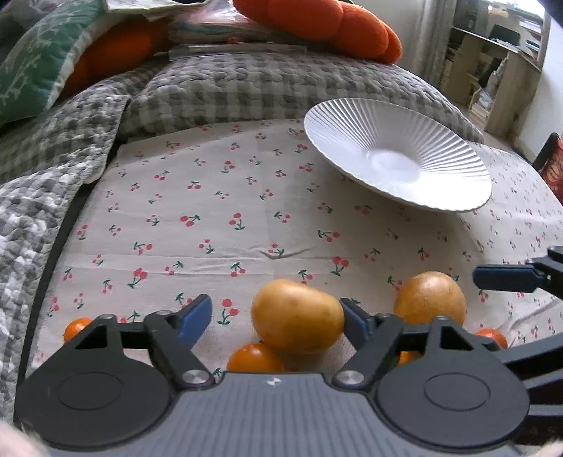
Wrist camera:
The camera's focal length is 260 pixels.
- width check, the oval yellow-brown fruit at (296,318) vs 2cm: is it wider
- Yes
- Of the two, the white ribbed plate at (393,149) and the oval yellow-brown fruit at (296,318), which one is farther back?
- The white ribbed plate
